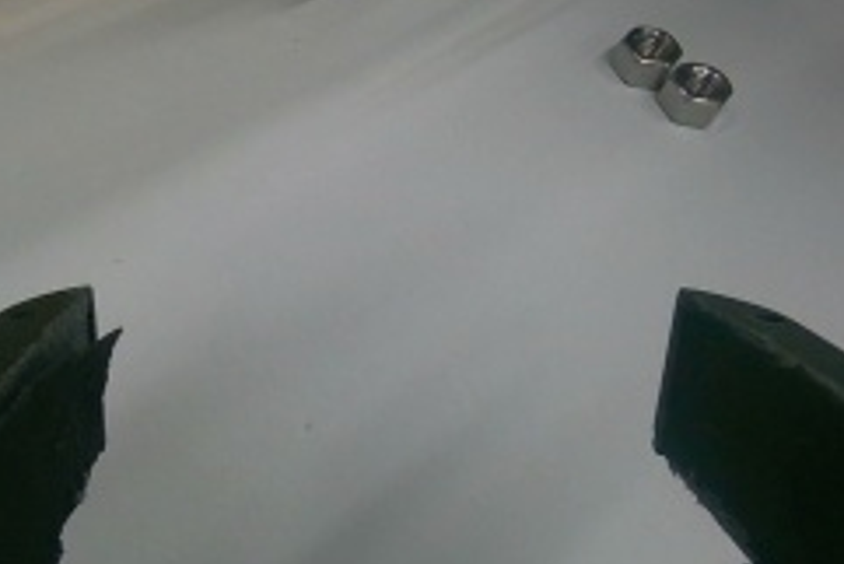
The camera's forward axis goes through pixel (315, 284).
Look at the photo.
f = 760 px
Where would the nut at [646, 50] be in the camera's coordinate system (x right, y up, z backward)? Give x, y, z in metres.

(0.125, 0.088, -0.287)

